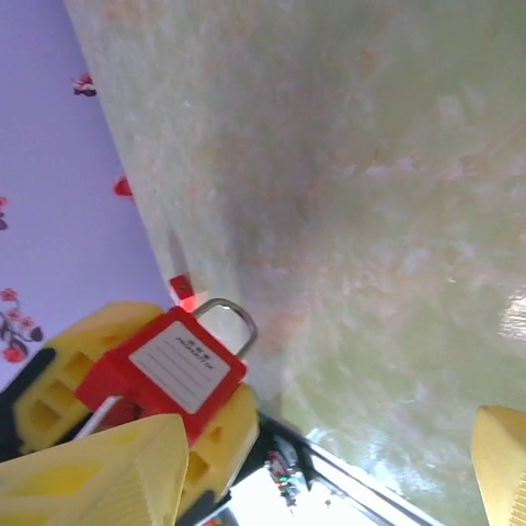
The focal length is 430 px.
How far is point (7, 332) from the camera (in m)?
0.651
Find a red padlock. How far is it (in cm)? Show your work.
Location: (172, 367)
Edges: (135, 334), (222, 403)
Span in the image = √((222 - 135)² + (403 - 334)²) = 111 px
True span ≈ 3.7 cm
Depth = focal length · true span / span in the image = 430 · 3.7 / 111 = 14.3 cm
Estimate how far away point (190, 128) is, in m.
0.414
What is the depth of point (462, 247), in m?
0.212
